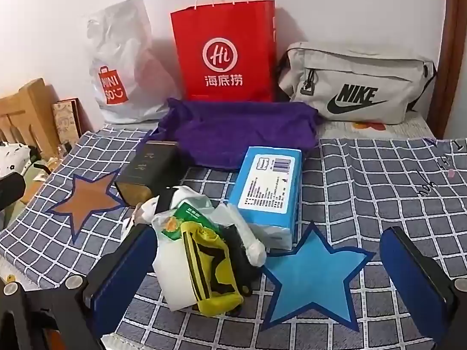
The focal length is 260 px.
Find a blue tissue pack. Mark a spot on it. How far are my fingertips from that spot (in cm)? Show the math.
Where the fingertips would meet: pixel (271, 223), depth ≈ 12.9 cm
Blue tissue pack: pixel (264, 195), depth ≈ 35.3 cm
Ahead = object depth - fingertip depth = 35.3 - 12.9 = 22.4 cm
Right of the fingertips ≈ -0.7 cm
Down from the fingertips ≈ 2.3 cm
Straight-line distance = sqrt(ahead^2 + right^2 + down^2) = sqrt(22.4^2 + (-0.7)^2 + 2.3^2) = 22.5 cm
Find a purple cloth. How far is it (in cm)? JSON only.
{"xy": [217, 133], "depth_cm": 58.4}
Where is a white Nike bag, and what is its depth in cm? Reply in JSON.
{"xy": [373, 83], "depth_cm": 55.4}
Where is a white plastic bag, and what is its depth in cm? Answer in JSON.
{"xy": [131, 85], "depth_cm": 55.7}
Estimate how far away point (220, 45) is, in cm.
56.6
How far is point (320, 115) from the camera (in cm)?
61.2
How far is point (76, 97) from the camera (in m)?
0.83
